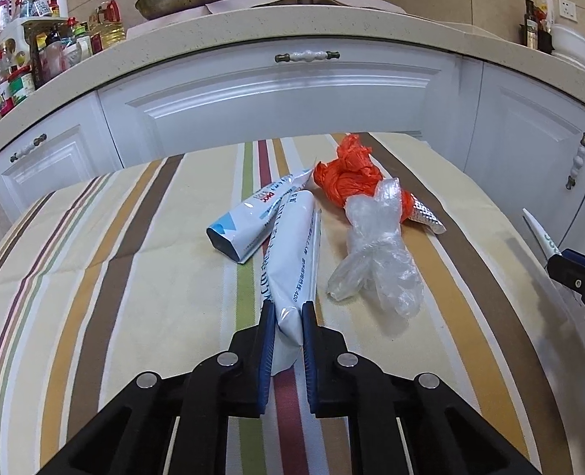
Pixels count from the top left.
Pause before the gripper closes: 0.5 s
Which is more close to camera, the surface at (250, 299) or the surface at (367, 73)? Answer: the surface at (250, 299)
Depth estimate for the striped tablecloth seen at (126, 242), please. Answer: 22.2 cm
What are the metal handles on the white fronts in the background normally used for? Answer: They are normally used for pulling drawers or cabinets open.
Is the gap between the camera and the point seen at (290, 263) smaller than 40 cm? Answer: yes
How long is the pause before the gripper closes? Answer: The pause before the gripper closes is 0.5 s.
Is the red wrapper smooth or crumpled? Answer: The red wrapper is crumpled.
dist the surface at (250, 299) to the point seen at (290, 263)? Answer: 4.2 cm
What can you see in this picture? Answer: There is a black gripper over a striped surface holding several packets and crumpled wrappers, with white cabinets and a countertop with jars behind it.
